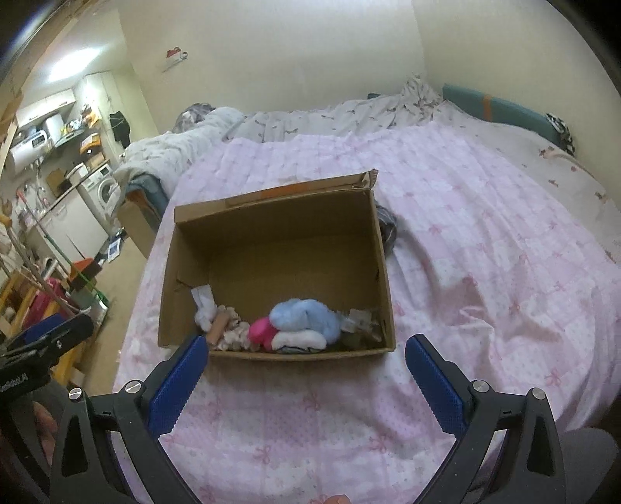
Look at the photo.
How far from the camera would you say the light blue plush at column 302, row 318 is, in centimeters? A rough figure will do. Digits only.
25
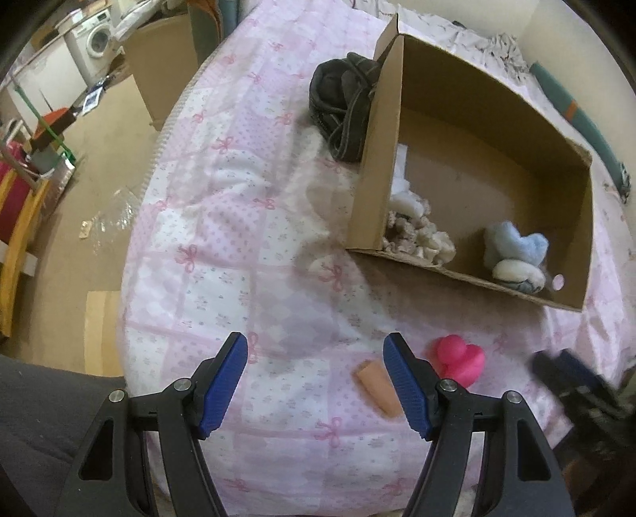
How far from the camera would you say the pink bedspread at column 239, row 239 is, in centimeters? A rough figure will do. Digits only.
19
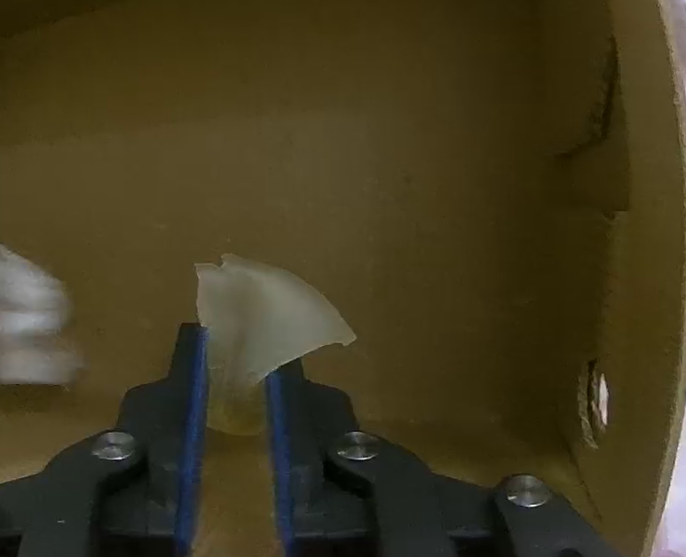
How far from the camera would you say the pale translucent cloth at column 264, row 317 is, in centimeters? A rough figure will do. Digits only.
12
